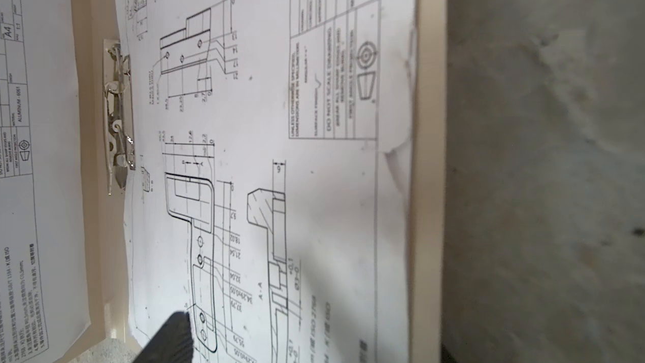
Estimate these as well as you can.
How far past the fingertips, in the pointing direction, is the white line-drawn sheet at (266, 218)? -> 3.9cm
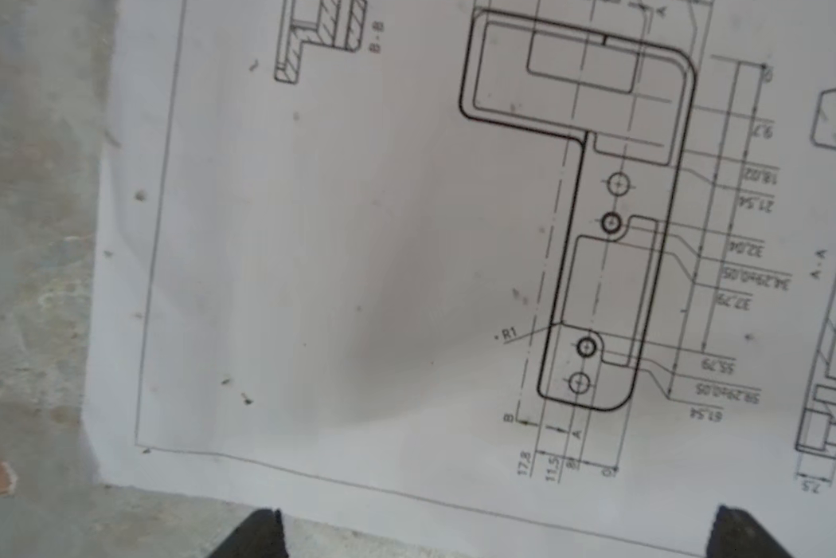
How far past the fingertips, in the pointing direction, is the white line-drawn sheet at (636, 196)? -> 4.4cm
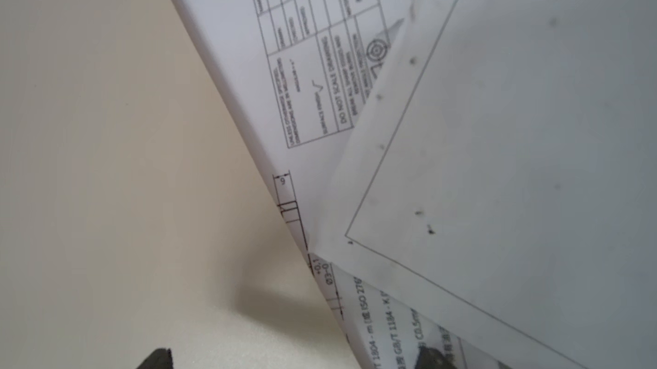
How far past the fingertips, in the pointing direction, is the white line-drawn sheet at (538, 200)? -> 1.5cm
